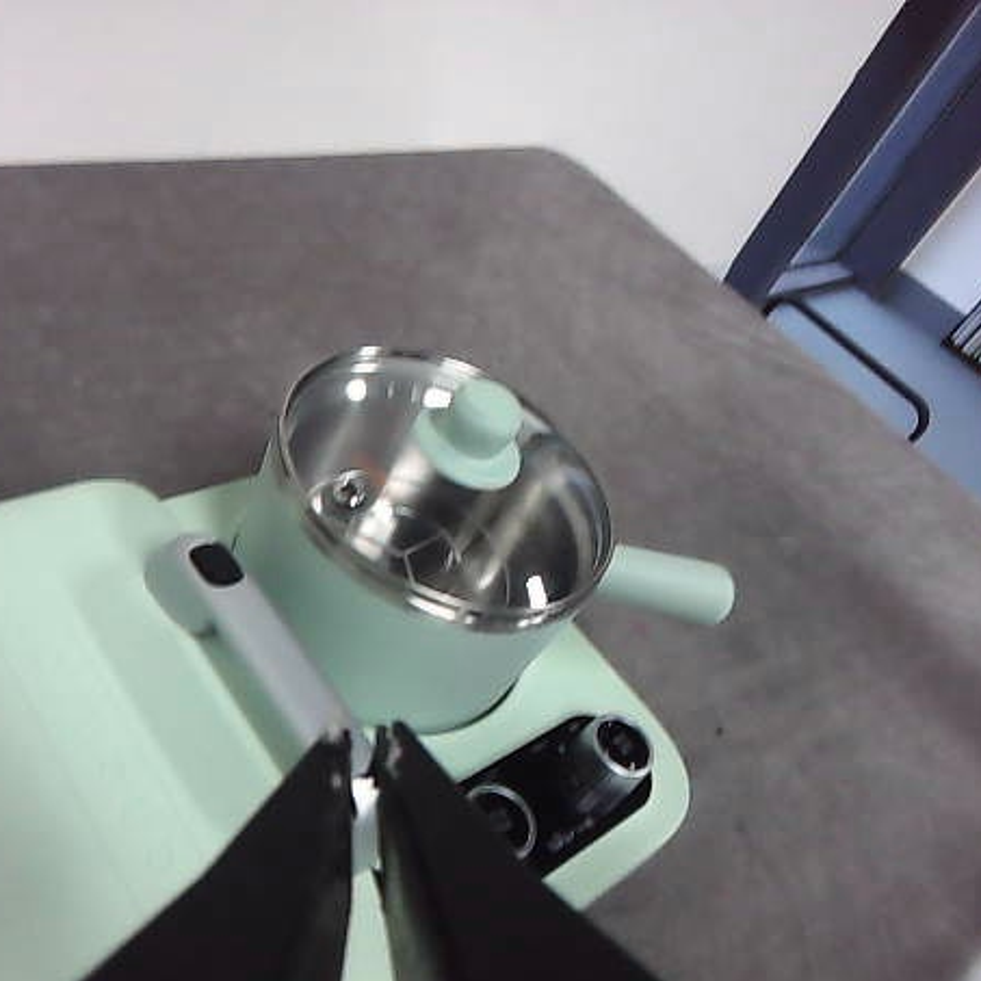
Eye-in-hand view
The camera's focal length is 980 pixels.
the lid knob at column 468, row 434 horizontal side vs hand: right
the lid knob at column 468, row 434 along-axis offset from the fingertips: 0.28 m
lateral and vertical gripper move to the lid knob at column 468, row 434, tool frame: 0.04 m to the right; 0.04 m down
